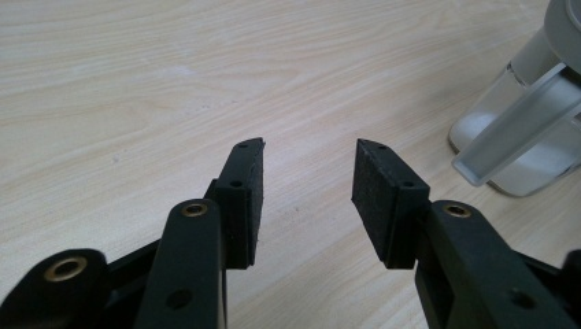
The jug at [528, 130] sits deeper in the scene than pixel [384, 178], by six centimetres.
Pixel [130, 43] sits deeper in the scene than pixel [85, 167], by seven centimetres.
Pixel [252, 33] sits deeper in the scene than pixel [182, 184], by ten centimetres.
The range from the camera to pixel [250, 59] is twenty-four centimetres.
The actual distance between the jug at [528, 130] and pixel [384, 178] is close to eleven centimetres.
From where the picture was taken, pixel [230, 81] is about twenty-three centimetres away.
